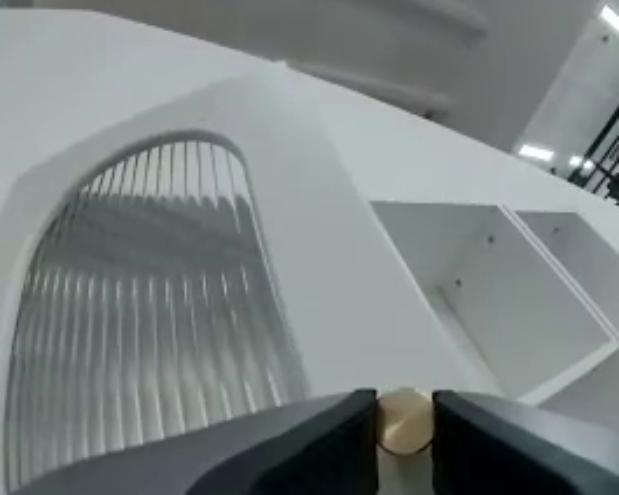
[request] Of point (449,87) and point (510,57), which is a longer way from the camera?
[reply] point (449,87)
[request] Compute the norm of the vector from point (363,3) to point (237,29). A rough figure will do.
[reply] 1.6 m
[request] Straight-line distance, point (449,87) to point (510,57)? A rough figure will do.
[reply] 1.1 m
